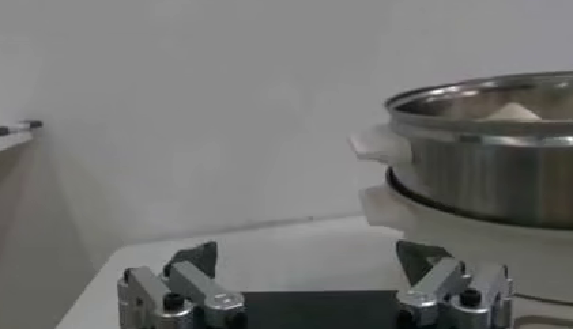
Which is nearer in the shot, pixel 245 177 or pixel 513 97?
pixel 513 97

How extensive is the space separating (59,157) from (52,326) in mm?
305

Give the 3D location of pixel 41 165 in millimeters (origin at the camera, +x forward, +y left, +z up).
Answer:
(707, 390, -1)

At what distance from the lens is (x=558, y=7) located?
2.240 feet

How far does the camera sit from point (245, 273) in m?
0.606

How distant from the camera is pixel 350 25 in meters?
0.677

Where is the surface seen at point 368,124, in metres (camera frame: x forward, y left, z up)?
(0.720, -0.132, 0.065)

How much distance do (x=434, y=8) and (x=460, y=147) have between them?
44.1 cm

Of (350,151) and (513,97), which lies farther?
(350,151)

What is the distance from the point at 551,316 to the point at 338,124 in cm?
45.3

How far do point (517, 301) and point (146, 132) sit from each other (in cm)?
56.3

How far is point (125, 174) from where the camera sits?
719 mm

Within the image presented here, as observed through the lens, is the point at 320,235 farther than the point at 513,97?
Yes

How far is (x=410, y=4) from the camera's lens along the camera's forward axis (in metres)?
0.673

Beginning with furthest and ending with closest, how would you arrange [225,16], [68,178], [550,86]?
1. [68,178]
2. [225,16]
3. [550,86]

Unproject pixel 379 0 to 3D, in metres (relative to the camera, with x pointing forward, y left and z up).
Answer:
(0.670, -0.141, 0.250)

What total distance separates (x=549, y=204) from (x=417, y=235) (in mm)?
112

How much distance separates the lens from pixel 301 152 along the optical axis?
2.384 ft

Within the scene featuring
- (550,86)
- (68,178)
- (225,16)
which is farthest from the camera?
(68,178)

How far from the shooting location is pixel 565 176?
27.7cm

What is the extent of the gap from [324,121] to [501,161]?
432mm

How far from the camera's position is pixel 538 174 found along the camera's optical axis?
28.4 centimetres

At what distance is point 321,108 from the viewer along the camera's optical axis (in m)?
0.709
